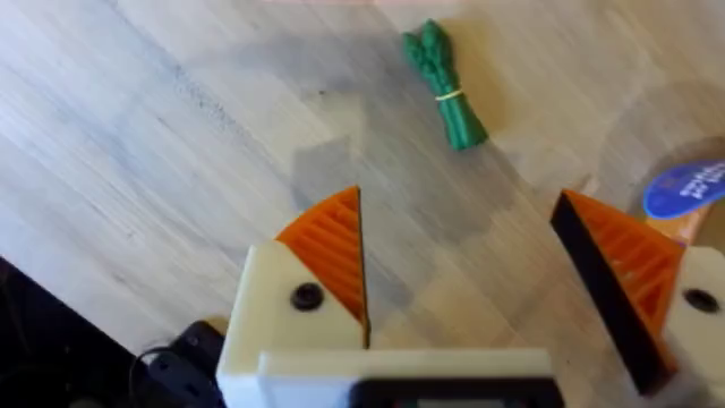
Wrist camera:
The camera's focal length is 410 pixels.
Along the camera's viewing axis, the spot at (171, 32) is 321 millimetres out.
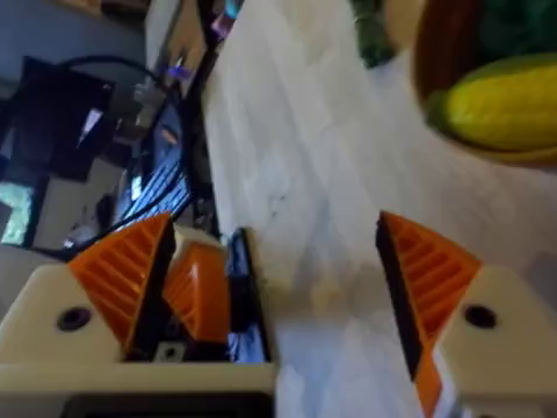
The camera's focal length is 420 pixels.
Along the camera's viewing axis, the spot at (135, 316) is 151 millimetres out.
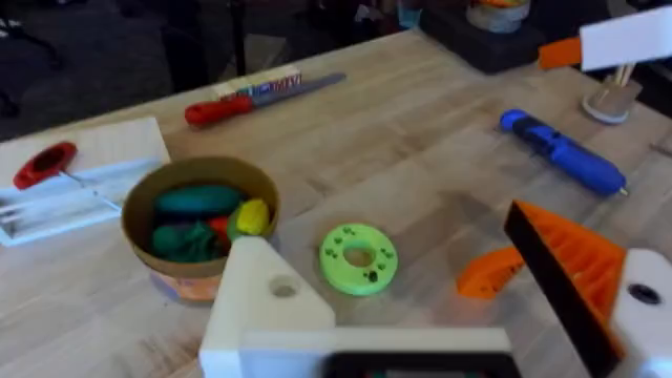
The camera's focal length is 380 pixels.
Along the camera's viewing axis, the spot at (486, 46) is 750 millimetres out.
